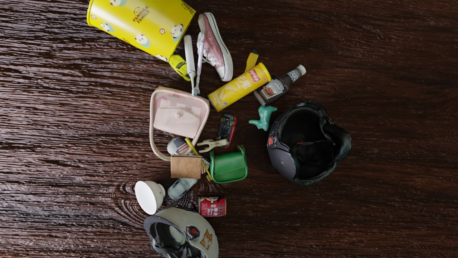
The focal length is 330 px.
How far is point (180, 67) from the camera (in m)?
1.09
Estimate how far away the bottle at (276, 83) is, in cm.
114.5
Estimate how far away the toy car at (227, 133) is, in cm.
112.9
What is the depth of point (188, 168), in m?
1.07
